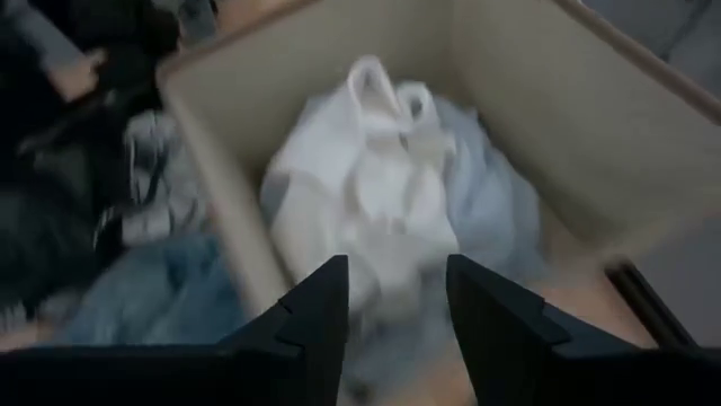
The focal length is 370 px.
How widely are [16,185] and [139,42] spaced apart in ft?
0.783

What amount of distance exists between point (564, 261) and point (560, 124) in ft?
0.453

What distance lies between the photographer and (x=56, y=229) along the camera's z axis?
356 mm

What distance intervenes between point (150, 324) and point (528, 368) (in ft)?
1.181

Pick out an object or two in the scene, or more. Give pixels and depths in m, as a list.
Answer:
- crumpled white garment (383, 197): 0.279 m

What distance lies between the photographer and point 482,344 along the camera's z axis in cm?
8.0

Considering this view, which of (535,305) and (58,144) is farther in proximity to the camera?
(58,144)

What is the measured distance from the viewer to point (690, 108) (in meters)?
0.225

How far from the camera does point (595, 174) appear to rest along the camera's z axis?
1.025 feet

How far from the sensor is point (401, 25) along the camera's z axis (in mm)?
360

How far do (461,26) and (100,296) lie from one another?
46.1 cm

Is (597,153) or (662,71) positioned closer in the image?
(662,71)

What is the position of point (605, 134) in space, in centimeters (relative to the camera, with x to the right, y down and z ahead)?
(19.0, -5.5, 28.6)

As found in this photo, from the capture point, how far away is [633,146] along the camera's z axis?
26.9 centimetres

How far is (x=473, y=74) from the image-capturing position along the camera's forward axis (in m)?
0.402

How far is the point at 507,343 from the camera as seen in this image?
0.227 ft

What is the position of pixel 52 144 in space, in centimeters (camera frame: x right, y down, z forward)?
(-24.4, -4.7, 28.1)

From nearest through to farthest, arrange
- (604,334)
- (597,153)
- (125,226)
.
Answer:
(604,334) < (597,153) < (125,226)
